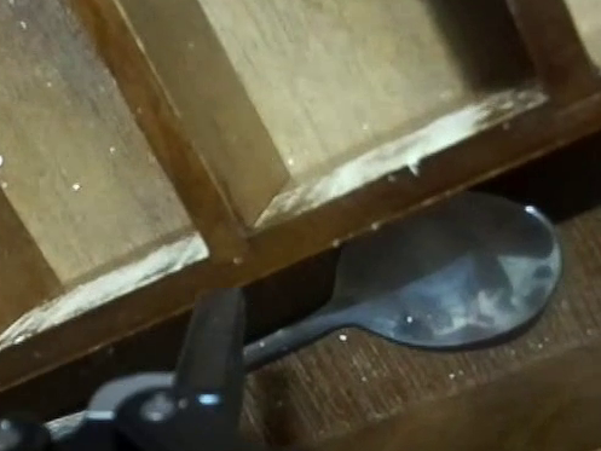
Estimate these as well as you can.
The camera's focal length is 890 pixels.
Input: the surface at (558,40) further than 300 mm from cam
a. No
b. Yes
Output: a. No
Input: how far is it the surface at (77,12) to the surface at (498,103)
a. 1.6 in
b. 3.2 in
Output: b. 3.2 in
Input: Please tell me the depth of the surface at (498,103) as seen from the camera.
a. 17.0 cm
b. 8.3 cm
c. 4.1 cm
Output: a. 17.0 cm
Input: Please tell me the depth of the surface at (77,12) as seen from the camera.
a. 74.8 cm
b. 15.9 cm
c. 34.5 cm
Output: b. 15.9 cm
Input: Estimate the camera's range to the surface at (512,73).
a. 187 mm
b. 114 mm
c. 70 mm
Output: a. 187 mm
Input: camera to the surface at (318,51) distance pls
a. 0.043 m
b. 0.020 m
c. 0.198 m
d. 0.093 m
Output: c. 0.198 m
